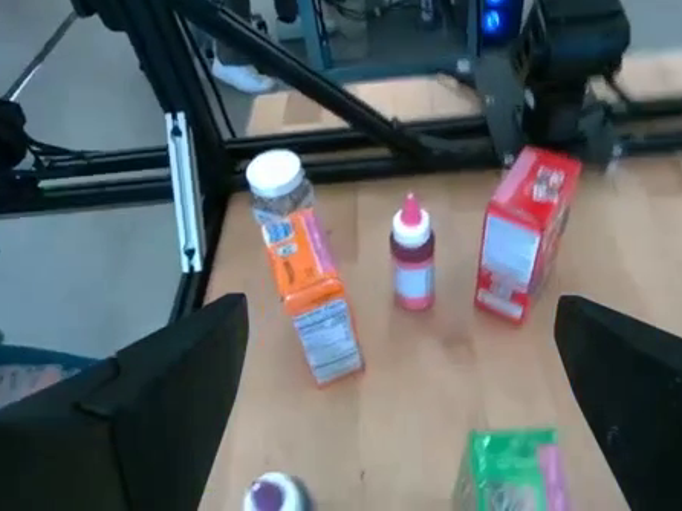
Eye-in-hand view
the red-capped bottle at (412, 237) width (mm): 31
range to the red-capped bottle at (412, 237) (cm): 36
